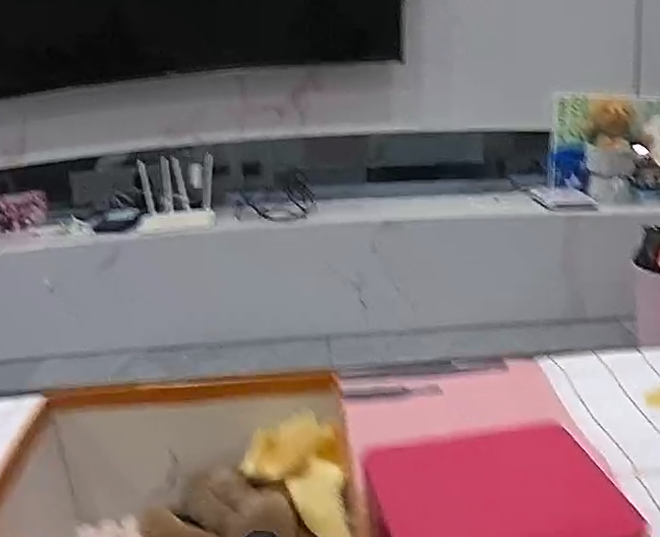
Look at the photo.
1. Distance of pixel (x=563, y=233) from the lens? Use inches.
74.4 inches
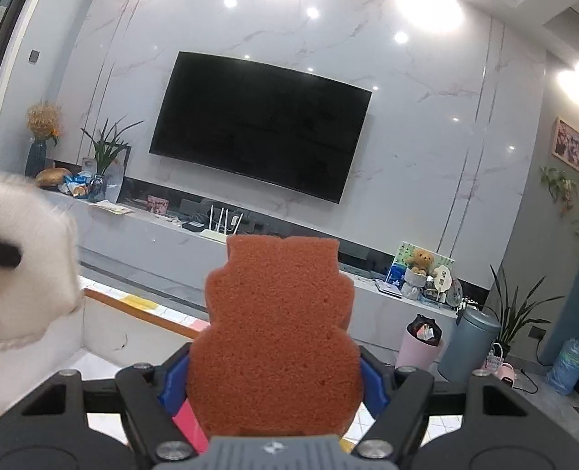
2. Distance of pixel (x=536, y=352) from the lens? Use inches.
79.5 inches
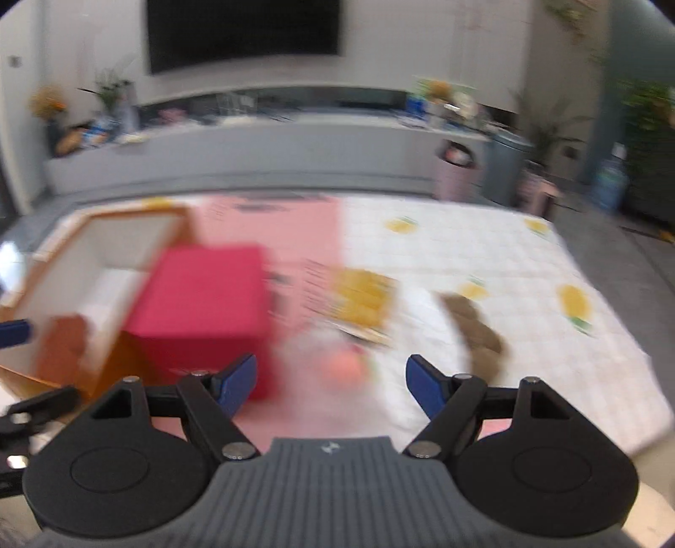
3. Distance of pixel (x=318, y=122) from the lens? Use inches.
60.7 inches
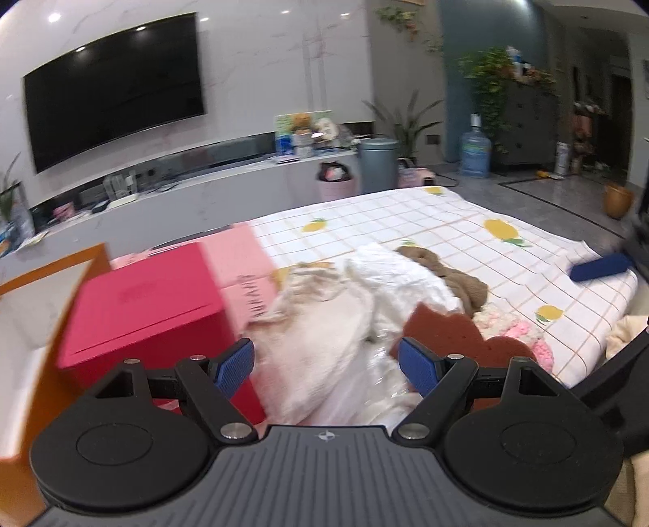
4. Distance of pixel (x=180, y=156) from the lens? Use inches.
64.4 inches
